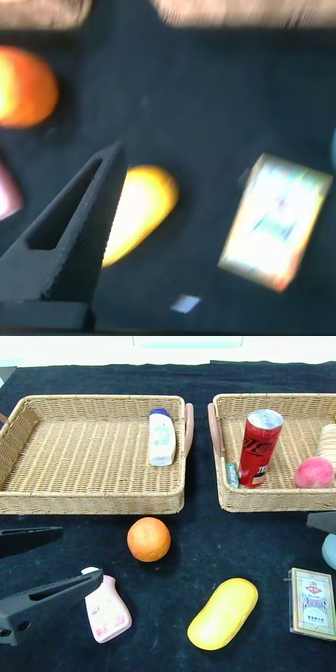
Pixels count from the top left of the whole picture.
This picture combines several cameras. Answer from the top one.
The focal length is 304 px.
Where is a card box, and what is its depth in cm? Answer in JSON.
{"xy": [277, 222], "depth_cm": 25.8}
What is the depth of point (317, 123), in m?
0.259
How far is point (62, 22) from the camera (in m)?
0.304
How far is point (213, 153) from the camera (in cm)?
28.5
